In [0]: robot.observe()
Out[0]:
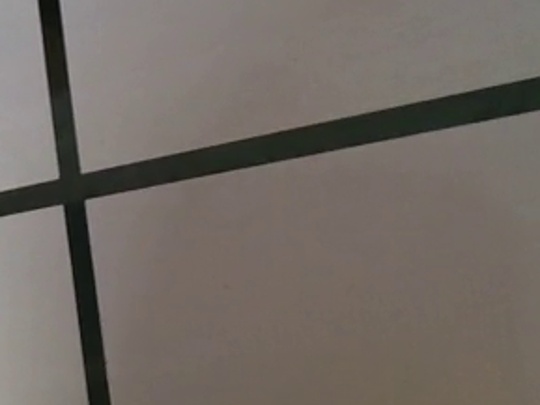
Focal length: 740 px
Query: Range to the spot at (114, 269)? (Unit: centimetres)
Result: 10.8
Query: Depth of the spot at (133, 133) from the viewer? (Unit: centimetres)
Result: 10.9
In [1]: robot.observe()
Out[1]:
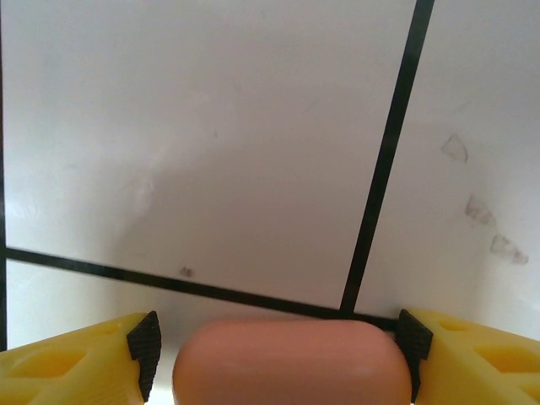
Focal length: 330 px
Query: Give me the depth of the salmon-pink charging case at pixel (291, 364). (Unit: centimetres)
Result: 7.7
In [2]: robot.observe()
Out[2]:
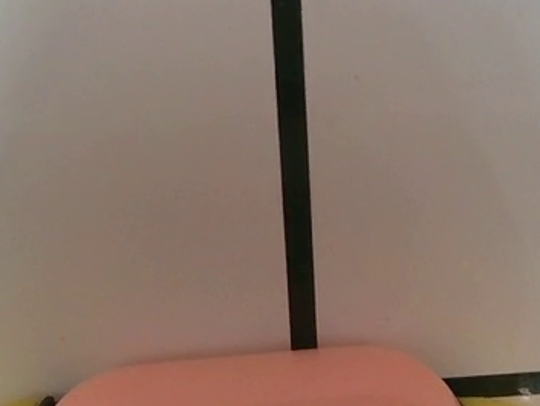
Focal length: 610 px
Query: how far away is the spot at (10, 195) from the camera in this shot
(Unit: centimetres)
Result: 8.3
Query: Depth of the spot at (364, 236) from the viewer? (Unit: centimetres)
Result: 8.7
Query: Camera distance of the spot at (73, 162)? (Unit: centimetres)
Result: 8.2
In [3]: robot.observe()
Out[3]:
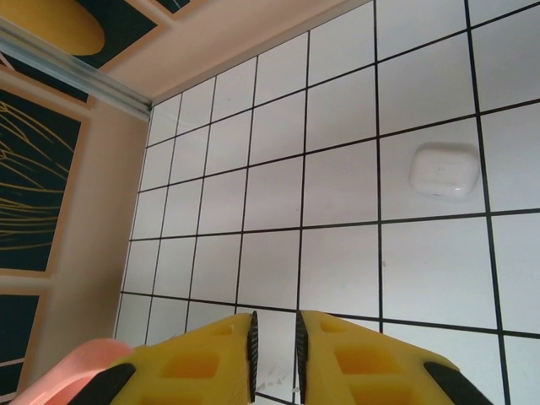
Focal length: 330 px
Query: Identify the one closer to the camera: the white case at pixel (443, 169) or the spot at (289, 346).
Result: white case at pixel (443, 169)
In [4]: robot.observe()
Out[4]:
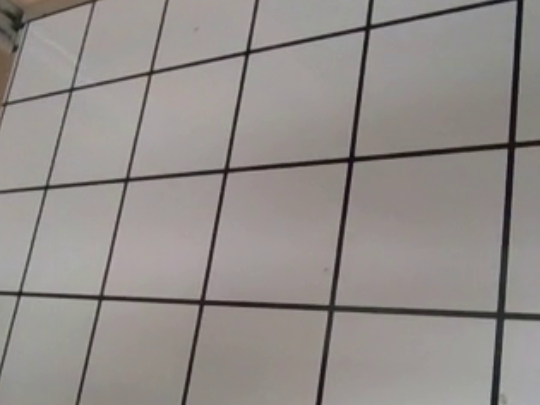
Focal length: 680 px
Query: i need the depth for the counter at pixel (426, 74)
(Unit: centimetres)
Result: 45.0
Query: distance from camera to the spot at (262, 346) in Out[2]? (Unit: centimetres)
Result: 9.0
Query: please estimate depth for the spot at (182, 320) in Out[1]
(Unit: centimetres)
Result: 9.6
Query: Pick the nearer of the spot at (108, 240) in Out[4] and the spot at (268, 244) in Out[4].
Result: spot at (268, 244) in Out[4]
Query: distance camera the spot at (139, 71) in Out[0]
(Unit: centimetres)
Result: 10.9
